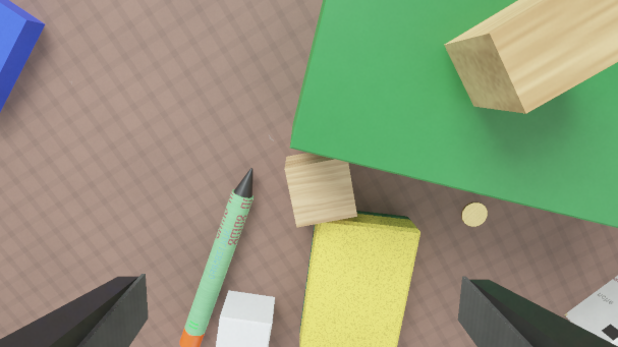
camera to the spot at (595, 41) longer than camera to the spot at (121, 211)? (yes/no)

no

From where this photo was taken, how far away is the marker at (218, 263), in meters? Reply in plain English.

I'd estimate 0.261 m.

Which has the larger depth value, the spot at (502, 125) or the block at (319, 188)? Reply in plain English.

The block at (319, 188) is more distant.

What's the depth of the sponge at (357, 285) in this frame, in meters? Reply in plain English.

It's about 0.254 m away.

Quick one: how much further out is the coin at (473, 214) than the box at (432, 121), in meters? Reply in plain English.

My estimate is 0.111 m.

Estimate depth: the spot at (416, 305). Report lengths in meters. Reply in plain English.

About 0.290 m from the camera.

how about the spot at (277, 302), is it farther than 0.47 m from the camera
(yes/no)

no

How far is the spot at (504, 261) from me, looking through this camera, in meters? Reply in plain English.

About 0.283 m from the camera.

